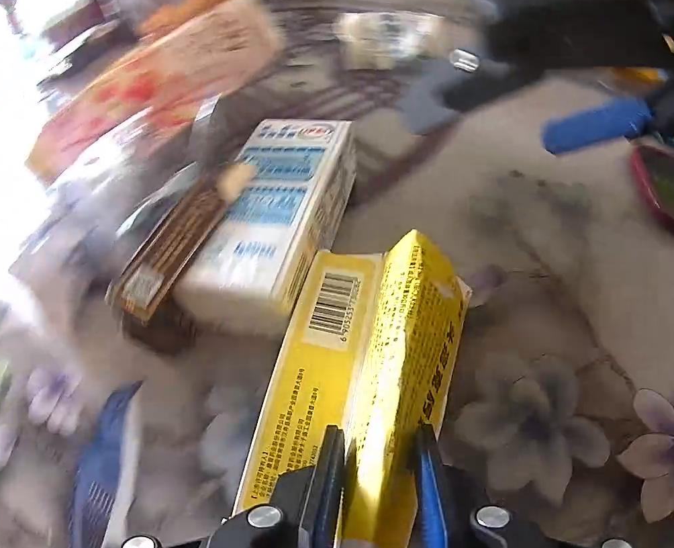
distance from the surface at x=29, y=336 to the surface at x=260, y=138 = 188 millimeters.
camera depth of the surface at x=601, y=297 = 190 millimeters.
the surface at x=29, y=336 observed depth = 209 millimeters.
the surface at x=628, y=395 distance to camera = 157 millimeters.
